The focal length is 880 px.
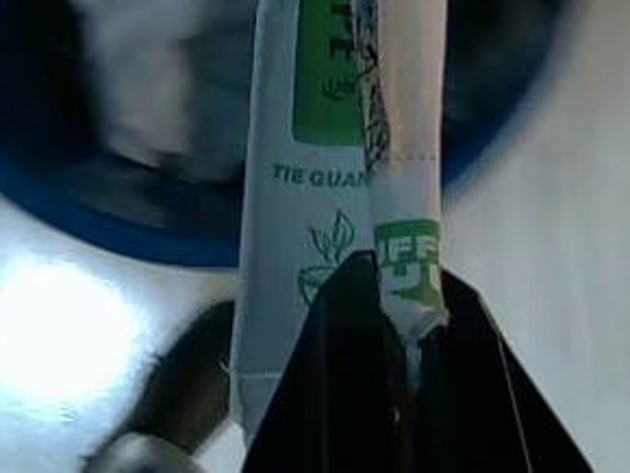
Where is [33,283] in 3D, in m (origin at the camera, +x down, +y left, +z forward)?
(0.031, 0.188, 0.598)

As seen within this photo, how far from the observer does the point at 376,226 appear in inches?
3.67

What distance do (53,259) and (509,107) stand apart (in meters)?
0.36

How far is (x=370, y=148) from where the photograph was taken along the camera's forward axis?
0.10 metres

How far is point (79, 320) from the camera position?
604 mm

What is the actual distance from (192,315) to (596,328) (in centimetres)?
27.7

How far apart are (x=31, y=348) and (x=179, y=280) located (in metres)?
0.11

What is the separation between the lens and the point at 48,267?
0.60m

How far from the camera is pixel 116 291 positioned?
601 mm

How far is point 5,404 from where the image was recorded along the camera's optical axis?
2.007 ft

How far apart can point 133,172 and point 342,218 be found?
0.31 metres

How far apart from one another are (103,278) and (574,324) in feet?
1.06

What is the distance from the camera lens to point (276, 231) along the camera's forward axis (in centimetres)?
14.5

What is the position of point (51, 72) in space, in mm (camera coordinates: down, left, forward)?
(-85, 136, 454)

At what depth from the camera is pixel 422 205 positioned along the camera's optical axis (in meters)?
0.09

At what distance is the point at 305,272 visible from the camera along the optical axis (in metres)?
0.14

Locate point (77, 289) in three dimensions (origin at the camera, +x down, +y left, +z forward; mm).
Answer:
(35, 160, 600)
